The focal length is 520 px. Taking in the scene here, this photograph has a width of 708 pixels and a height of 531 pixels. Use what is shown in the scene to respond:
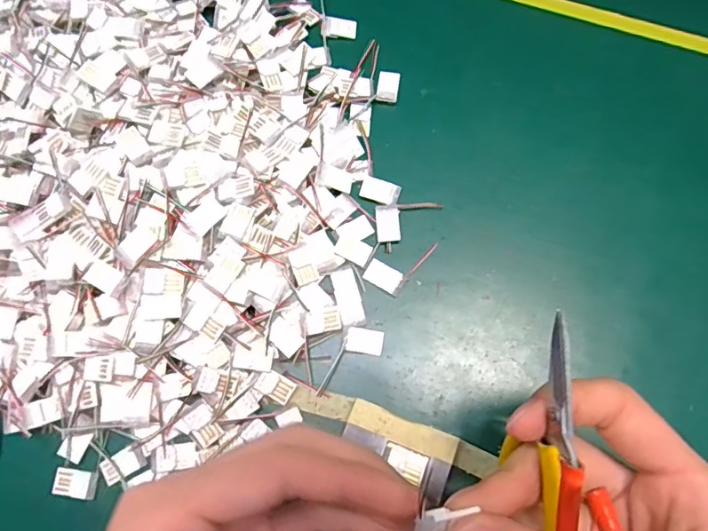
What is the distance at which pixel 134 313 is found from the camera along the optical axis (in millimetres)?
237

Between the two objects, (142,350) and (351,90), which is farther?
(351,90)

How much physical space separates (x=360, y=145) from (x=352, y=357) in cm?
11.3

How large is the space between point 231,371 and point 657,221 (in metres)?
0.223

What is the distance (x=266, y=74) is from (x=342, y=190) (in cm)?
7.6

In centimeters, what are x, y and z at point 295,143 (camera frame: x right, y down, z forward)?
(-3.0, -6.2, 26.4)

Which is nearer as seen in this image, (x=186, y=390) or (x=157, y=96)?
(x=186, y=390)

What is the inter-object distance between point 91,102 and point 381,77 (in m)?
0.153

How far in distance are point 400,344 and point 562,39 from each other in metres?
0.198

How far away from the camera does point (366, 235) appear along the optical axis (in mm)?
267

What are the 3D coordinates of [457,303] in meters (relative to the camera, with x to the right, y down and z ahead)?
(0.052, 0.019, 0.256)

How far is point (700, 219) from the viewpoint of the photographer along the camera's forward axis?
26.2 cm

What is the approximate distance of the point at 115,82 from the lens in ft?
0.882

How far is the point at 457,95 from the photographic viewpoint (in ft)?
0.952

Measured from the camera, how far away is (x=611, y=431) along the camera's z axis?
176 millimetres

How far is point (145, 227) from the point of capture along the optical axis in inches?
9.40

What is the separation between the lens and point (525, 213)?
0.268m

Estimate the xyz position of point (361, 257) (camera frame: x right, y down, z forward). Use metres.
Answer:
(0.004, -0.004, 0.261)

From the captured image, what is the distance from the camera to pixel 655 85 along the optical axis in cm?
28.4

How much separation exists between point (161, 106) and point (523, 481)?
0.774 feet
